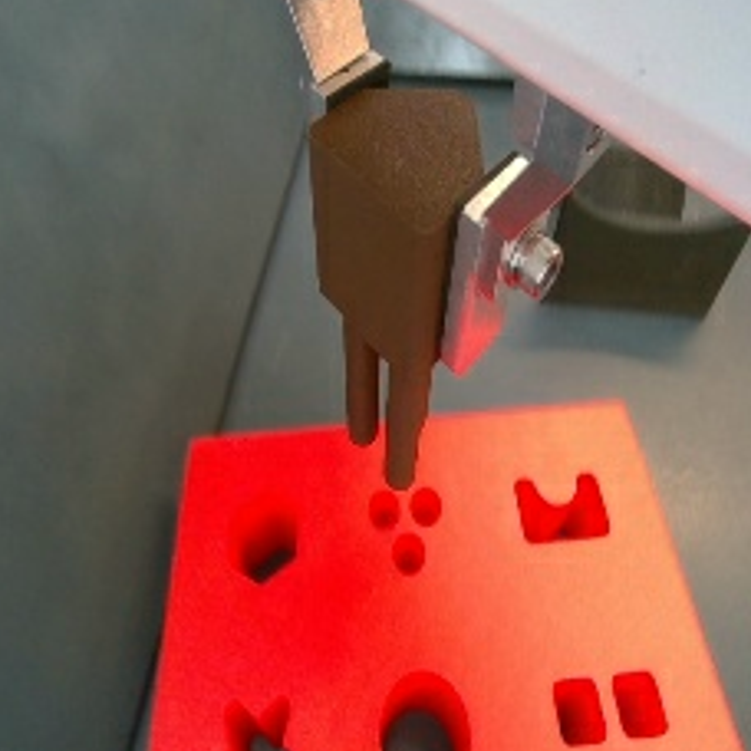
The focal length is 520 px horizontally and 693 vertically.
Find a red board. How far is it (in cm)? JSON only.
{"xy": [528, 594], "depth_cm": 22.7}
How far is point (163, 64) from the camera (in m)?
0.362
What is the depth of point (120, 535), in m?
0.261
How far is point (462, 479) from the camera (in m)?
0.254
